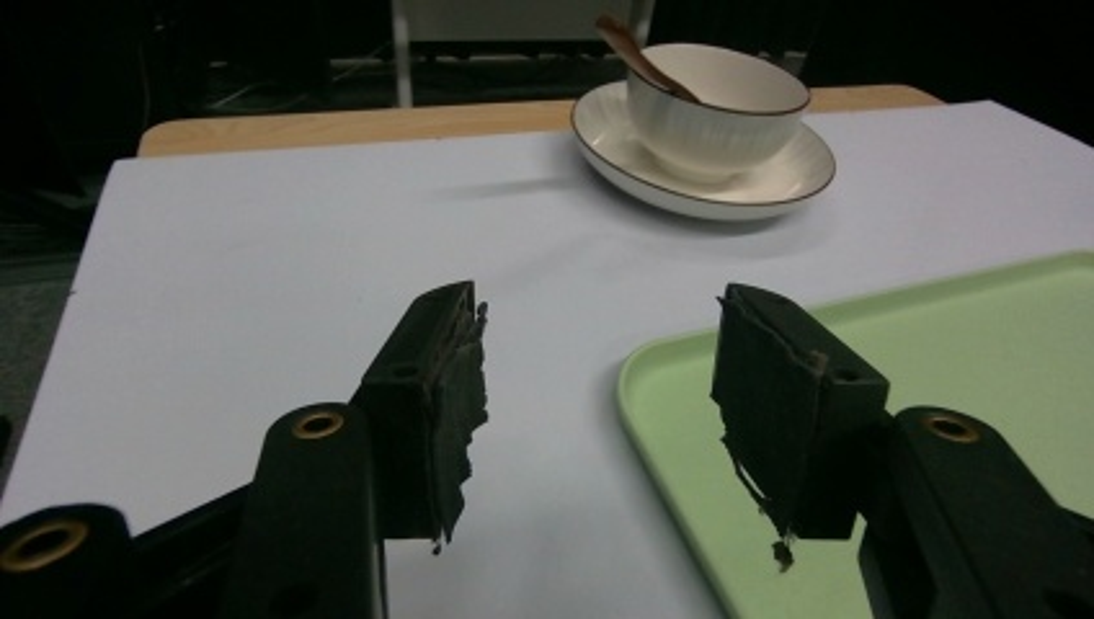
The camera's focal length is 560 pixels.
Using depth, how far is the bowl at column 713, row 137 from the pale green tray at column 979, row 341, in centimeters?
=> About 18.3 cm apart.
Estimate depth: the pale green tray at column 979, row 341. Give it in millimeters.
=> It's roughly 300 mm from the lens.
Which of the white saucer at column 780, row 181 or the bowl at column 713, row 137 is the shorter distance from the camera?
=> The nearer one is the bowl.
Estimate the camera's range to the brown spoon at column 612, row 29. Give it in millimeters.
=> Its depth is about 266 mm.
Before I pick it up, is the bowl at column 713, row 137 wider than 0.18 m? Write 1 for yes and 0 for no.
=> 0
